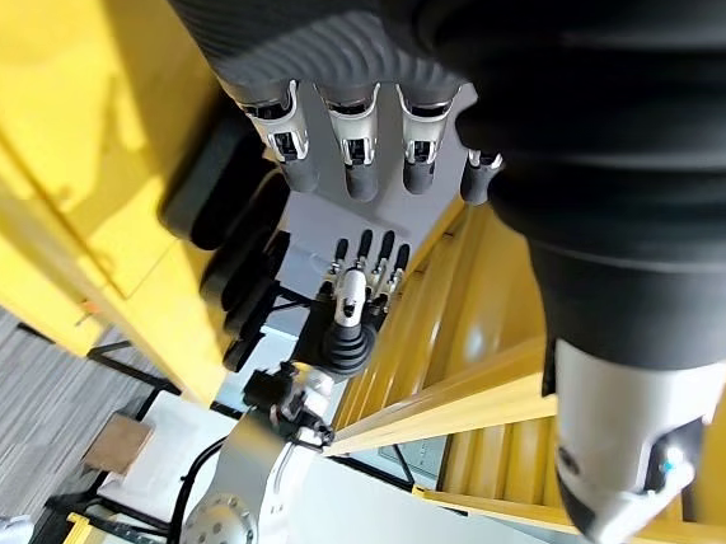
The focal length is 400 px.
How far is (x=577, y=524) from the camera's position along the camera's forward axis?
0.280 ft

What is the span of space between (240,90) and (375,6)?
5.3cm

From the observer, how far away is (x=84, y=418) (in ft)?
5.21

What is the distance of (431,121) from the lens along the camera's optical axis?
0.15 meters

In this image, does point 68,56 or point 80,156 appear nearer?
point 68,56

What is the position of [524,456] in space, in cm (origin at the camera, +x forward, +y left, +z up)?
(72.2, -30.1, -34.5)

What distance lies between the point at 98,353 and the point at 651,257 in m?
1.29

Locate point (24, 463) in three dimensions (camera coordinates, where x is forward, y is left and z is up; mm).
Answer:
(1376, 1142, -649)

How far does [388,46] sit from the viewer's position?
0.08m

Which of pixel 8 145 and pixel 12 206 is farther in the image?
pixel 12 206

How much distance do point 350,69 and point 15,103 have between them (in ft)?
0.72

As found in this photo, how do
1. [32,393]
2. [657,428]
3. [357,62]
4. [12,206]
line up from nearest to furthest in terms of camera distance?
[657,428] < [357,62] < [12,206] < [32,393]

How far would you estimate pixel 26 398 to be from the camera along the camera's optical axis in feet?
4.00

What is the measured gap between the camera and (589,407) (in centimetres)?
6.9

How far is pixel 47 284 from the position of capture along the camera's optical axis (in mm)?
823

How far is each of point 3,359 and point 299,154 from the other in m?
1.31

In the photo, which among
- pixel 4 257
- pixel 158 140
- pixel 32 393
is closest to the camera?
pixel 158 140

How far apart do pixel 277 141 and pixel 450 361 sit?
0.36 m

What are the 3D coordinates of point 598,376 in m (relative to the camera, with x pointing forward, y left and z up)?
(0.065, -0.039, -0.018)

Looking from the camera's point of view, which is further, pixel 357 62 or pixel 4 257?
pixel 4 257

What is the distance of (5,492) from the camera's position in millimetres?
1348

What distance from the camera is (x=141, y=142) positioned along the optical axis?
1.073 ft

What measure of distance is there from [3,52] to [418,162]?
20.4 centimetres
